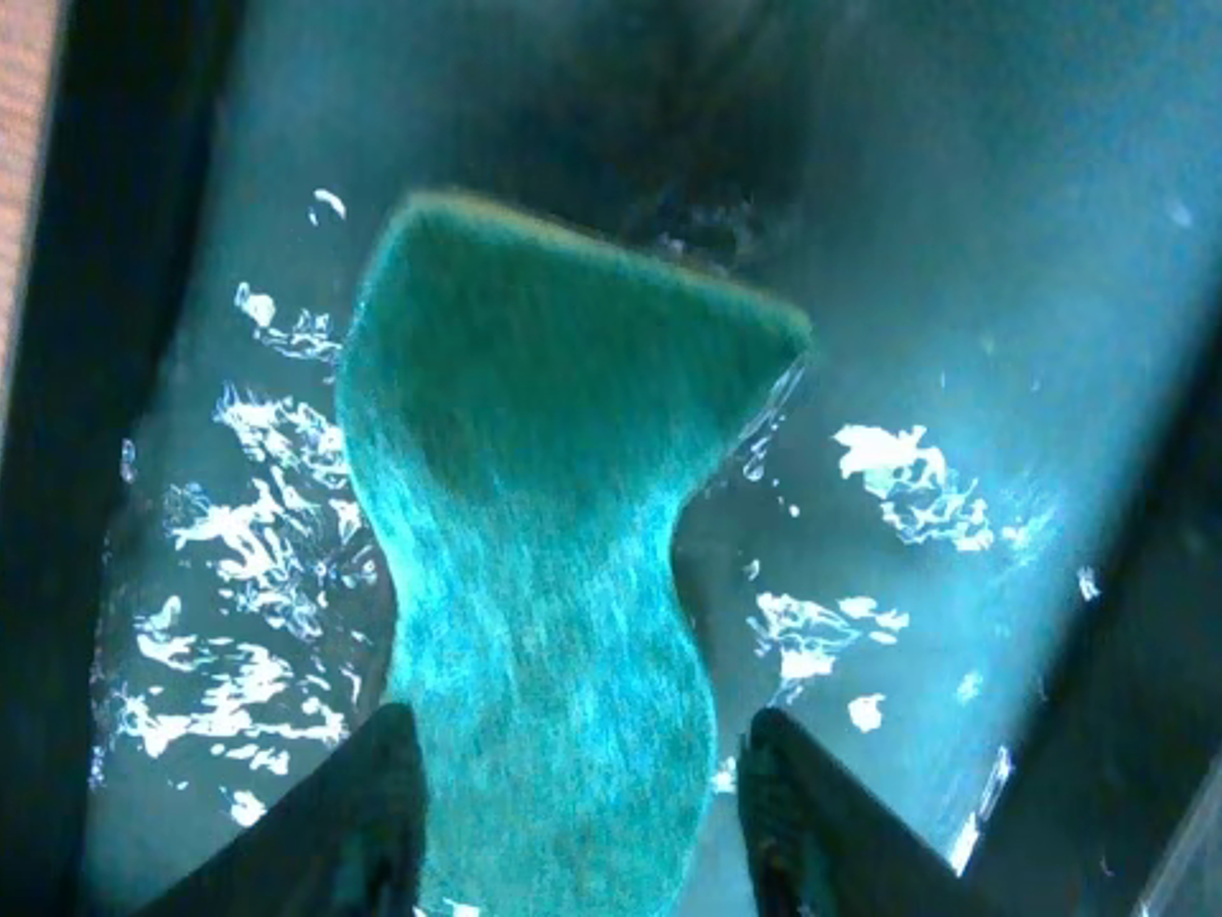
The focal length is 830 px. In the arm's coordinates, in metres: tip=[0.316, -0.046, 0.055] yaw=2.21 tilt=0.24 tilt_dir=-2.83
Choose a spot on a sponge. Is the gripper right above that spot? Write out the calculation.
Sponge: at (551, 559)
Going straight down, the gripper lands at: (560, 642)
Offset right in the image ≈ 0.000 m
Offset up in the image ≈ 0.013 m
Image right, in the arm's axes = (cos(yaw), sin(yaw)) = (cos(2.21), sin(2.21)) = (-0.597, 0.803)
Image up, in the arm's axes = (-sin(yaw), cos(yaw)) = (-0.803, -0.597)
Move = offset right · image right + offset up · image up = 0.000 · (-0.597, 0.803) + 0.013 · (-0.803, -0.597) = (-0.010, -0.008) m
Target = tip + move = (0.316, -0.046) + (-0.010, -0.008) = (0.306, -0.054) m
Distance to move = √((-0.010)² + (-0.008)²) = 0.013 m
Lined up (within 0.02 m)? 0.013 < 0.02, so yes
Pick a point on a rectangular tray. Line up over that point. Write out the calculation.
Rectangular tray: at (1034, 306)
Going straight down, the gripper lands at: (560, 642)
Offset right in the image ≈ 0.085 m
Offset up in the image ≈ 0.049 m
Image right, in the arm's axes = (cos(yaw), sin(yaw)) = (cos(2.21), sin(2.21)) = (-0.597, 0.803)
Image up, in the arm's axes = (-sin(yaw), cos(yaw)) = (-0.803, -0.597)
Move = offset right · image right + offset up · image up = 0.085 · (-0.597, 0.803) + 0.049 · (-0.803, -0.597) = (-0.090, 0.039) m
Target = tip + move = (0.316, -0.046) + (-0.090, 0.039) = (0.226, -0.007) m
Distance to move = √((-0.090)² + 0.039²) = 0.098 m
Already lined up (within 0.02 m)? 0.098 ≥ 0.02, so no
